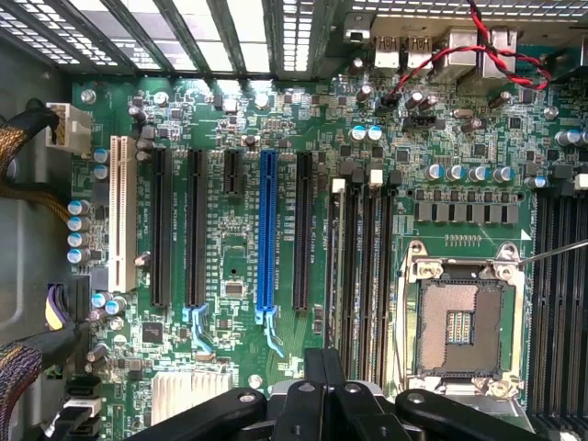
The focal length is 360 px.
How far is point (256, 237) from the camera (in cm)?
21.4
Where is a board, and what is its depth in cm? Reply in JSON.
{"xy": [239, 257], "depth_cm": 21.4}
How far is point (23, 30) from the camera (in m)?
0.159
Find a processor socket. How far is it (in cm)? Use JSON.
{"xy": [458, 327], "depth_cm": 21.7}
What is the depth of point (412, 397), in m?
0.095
